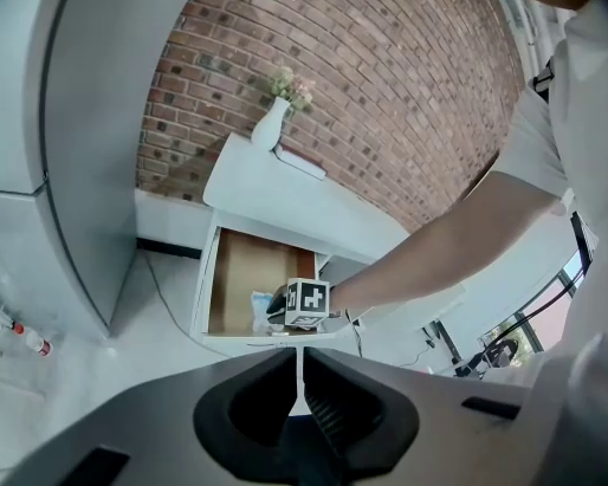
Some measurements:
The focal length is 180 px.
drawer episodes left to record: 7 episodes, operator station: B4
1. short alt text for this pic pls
Person's hand with patterned cube at open drawer
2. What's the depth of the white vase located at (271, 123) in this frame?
The white vase located at (271, 123) sits about 678 mm away.
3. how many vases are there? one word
One
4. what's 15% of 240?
15% of 240 is 36.
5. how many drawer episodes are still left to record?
7 episodes
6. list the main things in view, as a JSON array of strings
["brick wall", "white vase with flowers", "open drawer", "cube with black and white pattern", "person's arm", "bottle", "gripper"]
